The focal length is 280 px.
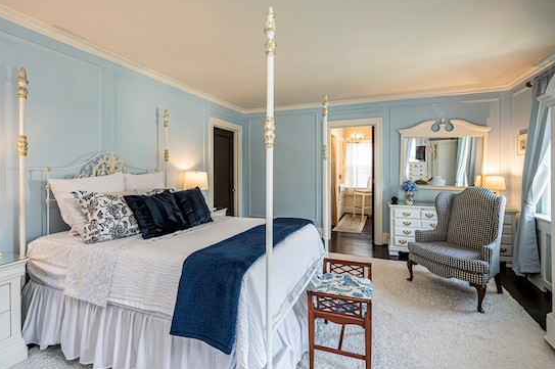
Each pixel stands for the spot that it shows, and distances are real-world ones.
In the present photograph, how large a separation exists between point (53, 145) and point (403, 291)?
3708mm

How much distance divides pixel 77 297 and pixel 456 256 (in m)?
3.25

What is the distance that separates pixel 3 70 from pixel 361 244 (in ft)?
16.4

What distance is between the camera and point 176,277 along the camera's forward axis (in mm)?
1636

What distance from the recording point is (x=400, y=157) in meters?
4.83

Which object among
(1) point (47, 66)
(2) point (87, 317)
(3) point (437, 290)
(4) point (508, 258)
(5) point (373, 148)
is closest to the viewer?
(2) point (87, 317)

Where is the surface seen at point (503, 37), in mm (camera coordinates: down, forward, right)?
(-1383, 2706, 2117)

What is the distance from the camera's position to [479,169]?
4.43 meters

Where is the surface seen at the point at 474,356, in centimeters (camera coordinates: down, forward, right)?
(120, 204, 137)

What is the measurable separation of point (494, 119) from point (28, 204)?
583 centimetres

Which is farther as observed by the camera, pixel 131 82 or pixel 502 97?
pixel 502 97

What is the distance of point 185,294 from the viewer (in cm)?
155

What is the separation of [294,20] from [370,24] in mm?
657

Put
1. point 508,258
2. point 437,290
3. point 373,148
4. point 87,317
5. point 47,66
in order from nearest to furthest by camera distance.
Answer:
point 87,317 < point 47,66 < point 437,290 < point 508,258 < point 373,148

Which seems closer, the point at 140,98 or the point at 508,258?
the point at 140,98

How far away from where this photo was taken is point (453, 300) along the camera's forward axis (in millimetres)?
2884

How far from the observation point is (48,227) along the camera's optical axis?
2.41 metres

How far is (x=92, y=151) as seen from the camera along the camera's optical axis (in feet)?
9.26

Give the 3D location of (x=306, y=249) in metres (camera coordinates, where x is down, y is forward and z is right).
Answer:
(0.55, 2.39, 0.24)

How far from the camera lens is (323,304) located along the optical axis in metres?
1.88

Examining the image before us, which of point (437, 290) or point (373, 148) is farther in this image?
point (373, 148)

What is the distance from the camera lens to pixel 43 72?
7.90ft

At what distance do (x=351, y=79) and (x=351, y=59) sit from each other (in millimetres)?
694
